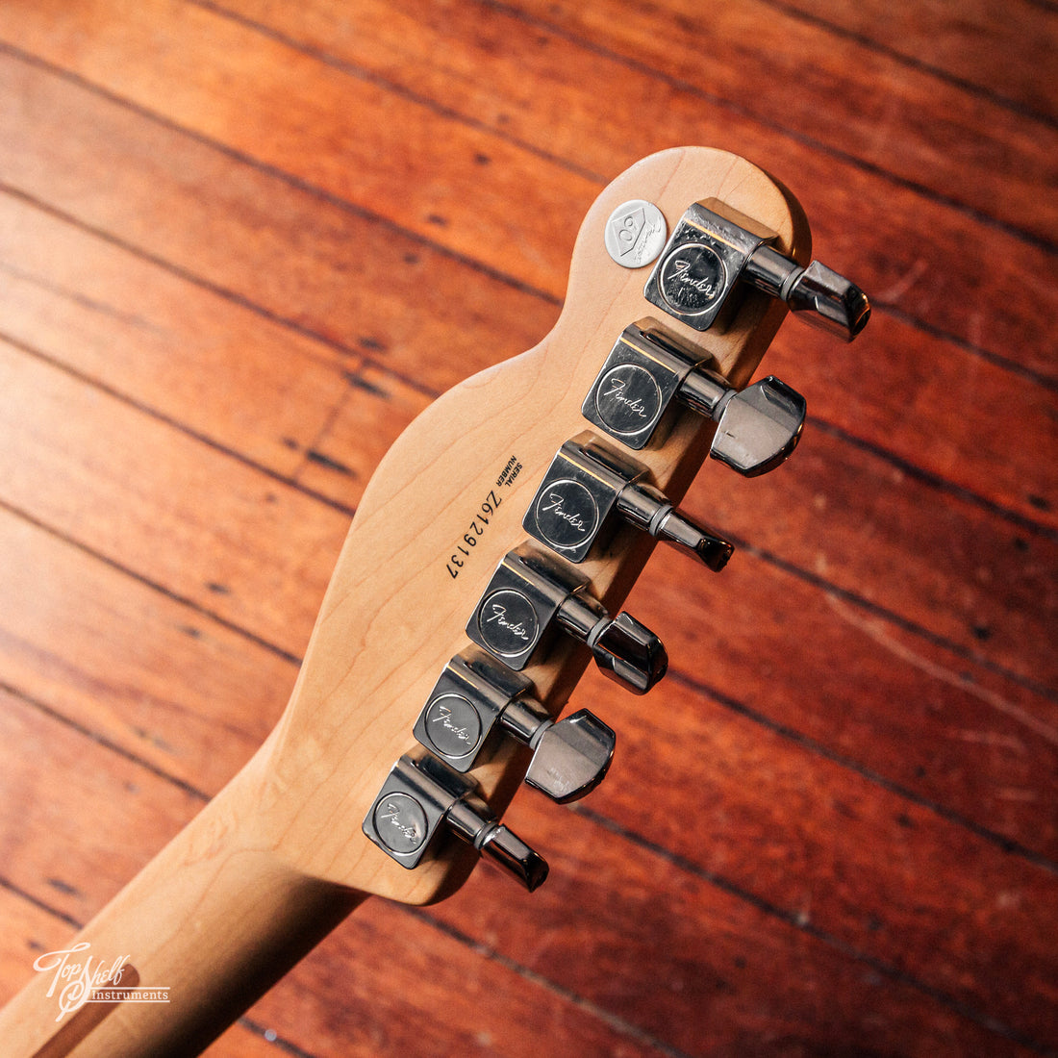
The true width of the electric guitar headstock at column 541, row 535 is 6.5 centimetres.
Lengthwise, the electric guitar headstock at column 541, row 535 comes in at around 16.5 centimetres.
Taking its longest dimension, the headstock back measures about 17.1 centimetres.
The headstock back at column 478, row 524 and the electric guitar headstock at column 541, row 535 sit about 1.5 centimetres from each other.
